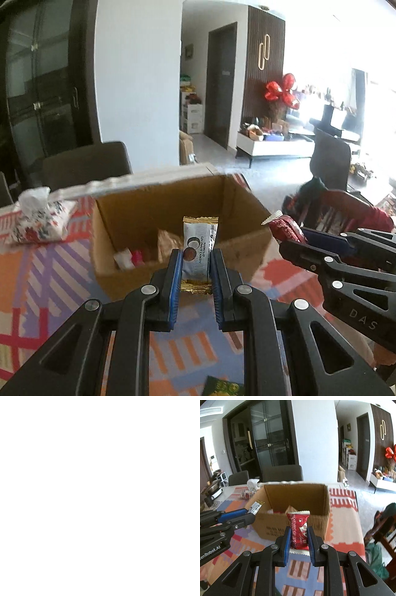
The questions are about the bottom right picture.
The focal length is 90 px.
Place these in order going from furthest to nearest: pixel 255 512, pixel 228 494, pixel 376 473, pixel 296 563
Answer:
pixel 376 473 → pixel 228 494 → pixel 296 563 → pixel 255 512

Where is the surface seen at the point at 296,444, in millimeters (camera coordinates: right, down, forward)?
(-18, -771, 1181)

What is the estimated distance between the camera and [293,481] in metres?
0.728

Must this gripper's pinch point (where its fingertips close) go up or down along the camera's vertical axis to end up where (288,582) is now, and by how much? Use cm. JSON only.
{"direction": "down", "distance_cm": 18.4}

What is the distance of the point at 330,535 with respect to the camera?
292 mm

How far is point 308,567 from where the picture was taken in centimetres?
21.0

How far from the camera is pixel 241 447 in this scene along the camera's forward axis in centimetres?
224.2

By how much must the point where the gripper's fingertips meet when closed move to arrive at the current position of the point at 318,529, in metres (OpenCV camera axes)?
(0.043, 0.027, 0.071)

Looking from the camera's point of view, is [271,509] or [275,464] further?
[275,464]

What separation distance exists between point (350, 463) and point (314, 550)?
361.6 cm

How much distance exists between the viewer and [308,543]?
9.0 cm

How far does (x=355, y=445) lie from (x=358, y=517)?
11.450 feet

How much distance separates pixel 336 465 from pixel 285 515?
131.9cm

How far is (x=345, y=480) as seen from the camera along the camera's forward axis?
5.549 ft

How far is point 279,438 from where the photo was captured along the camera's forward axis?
1264 millimetres

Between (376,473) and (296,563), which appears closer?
(296,563)

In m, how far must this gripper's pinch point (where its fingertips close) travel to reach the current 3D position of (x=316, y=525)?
0.073

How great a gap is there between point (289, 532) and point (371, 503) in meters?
1.963

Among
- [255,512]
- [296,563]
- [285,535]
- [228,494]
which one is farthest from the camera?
[228,494]

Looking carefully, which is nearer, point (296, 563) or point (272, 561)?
point (272, 561)

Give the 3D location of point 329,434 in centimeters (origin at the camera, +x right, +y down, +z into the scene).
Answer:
(42.0, -87.0, 100.8)

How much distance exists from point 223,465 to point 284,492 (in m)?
2.272

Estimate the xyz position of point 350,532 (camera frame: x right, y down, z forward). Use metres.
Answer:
(0.191, 0.125, 0.281)

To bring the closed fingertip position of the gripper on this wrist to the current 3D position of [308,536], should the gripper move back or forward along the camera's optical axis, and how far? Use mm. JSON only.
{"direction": "back", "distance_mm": 34}

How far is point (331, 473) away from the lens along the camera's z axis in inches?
52.35

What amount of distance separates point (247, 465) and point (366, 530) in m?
2.911

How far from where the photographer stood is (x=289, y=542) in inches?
3.33
